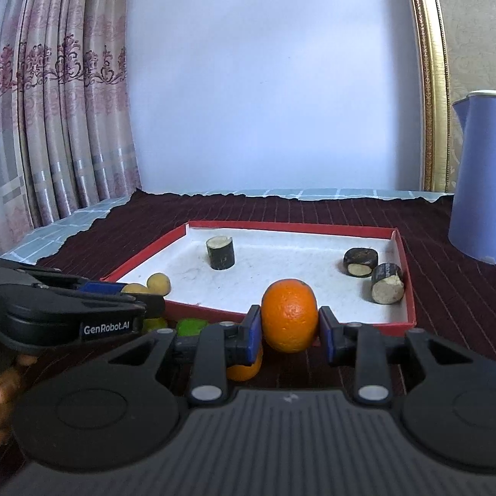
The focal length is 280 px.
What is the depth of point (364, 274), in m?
0.314
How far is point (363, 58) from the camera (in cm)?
73.3
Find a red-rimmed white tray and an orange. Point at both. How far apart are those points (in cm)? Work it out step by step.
Red-rimmed white tray: pixel (271, 252), depth ≈ 39.5 cm
Orange: pixel (290, 316), depth ≈ 12.7 cm
Gap across the image ≈ 3.4 cm
Depth gap = 39.5 - 12.7 = 26.8 cm
Distance = √(gap across the image² + depth gap²) = √(3.4² + 26.8²) = 27.0 cm
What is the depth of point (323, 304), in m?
0.280
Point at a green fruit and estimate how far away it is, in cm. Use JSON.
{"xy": [188, 326], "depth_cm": 21.8}
